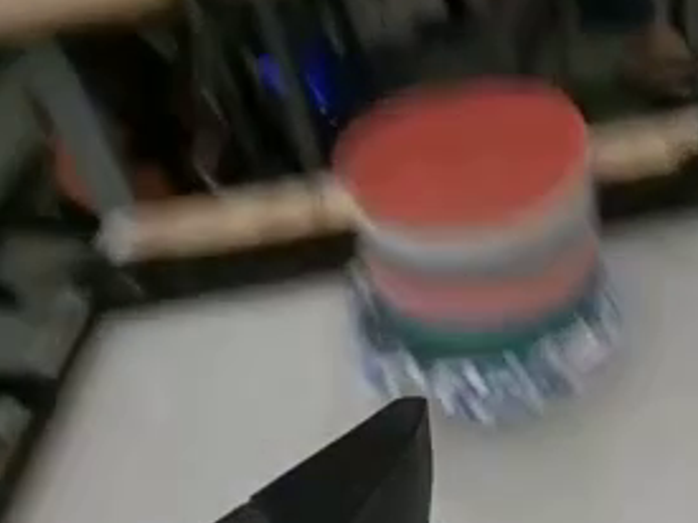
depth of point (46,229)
109.0 inches.
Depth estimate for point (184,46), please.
96.2 inches.
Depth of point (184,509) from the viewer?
22.0 inches.
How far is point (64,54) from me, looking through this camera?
76.3 inches.
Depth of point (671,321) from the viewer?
23.5 inches.
